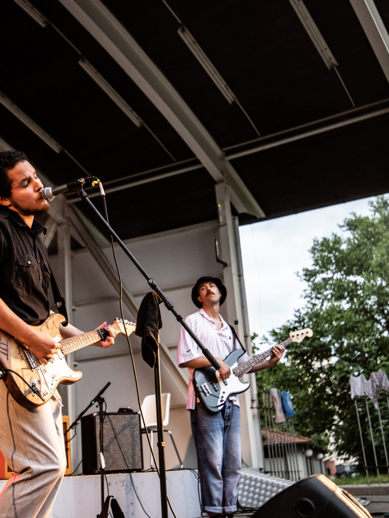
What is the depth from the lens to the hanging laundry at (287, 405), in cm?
801.6
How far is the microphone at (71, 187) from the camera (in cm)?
239.7
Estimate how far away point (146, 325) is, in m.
2.625
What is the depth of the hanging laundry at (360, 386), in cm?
771.1
